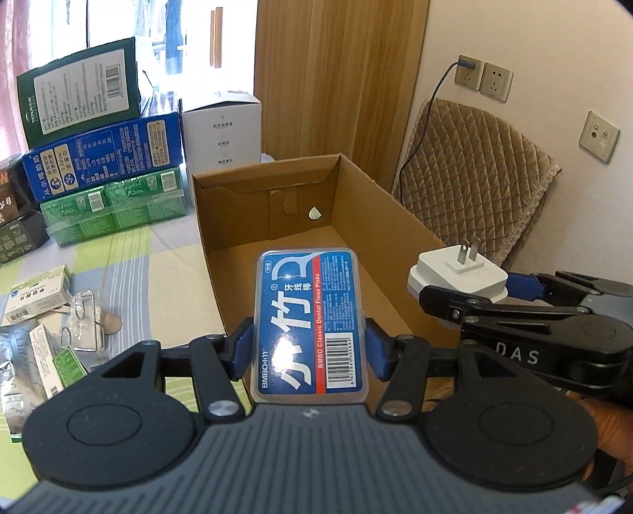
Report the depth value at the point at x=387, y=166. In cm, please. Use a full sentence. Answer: Along the camera's viewing axis, the point at x=387, y=166 is 92.6 cm out.
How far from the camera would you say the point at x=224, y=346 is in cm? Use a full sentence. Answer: The point at x=224, y=346 is at a depth of 10.2 cm.
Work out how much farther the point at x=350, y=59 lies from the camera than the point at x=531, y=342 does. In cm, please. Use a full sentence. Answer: The depth gap between the point at x=531, y=342 and the farther point at x=350, y=59 is 52.6 cm.
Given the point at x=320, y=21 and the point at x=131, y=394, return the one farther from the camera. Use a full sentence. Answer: Given the point at x=320, y=21 and the point at x=131, y=394, the farther one from the lens is the point at x=320, y=21.
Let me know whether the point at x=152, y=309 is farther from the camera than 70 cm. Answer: No
